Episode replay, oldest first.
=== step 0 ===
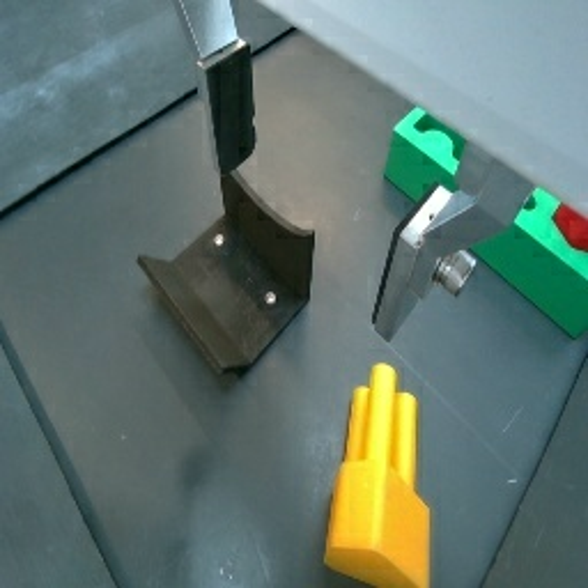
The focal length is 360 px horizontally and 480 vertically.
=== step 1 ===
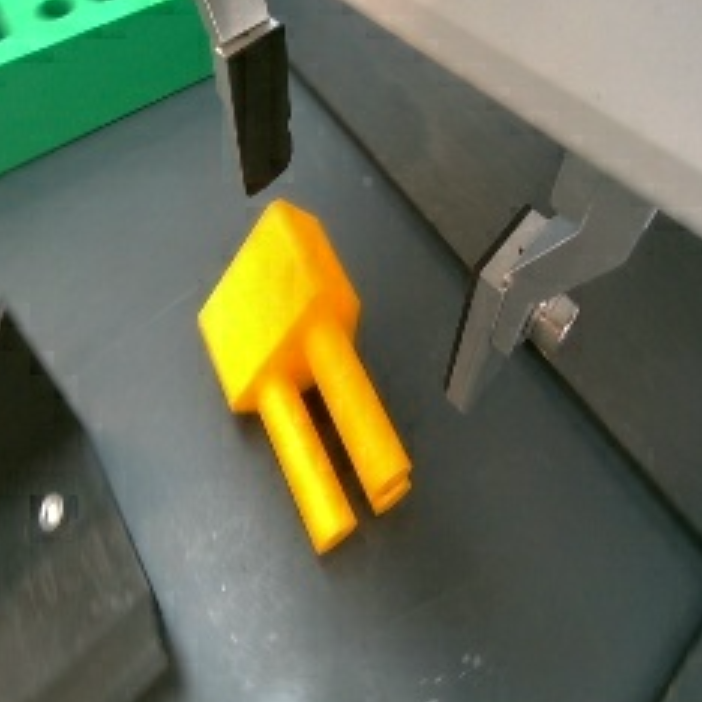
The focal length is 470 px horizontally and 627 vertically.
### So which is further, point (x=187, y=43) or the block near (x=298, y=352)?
point (x=187, y=43)

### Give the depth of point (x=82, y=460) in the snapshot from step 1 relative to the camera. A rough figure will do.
about 209 millimetres

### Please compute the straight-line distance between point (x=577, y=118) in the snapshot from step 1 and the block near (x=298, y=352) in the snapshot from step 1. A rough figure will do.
about 144 millimetres

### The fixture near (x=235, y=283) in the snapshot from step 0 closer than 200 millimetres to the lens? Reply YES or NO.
NO

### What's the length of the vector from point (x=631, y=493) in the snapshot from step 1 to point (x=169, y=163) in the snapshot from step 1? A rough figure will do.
about 303 millimetres

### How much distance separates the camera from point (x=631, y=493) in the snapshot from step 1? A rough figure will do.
about 230 millimetres

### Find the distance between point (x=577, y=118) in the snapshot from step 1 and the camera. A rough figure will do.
about 70 millimetres

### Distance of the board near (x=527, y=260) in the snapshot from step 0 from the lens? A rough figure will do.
about 334 millimetres

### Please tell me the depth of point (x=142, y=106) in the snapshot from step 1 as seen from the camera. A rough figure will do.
about 324 millimetres

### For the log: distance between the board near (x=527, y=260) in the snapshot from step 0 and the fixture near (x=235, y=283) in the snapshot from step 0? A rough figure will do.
about 276 millimetres

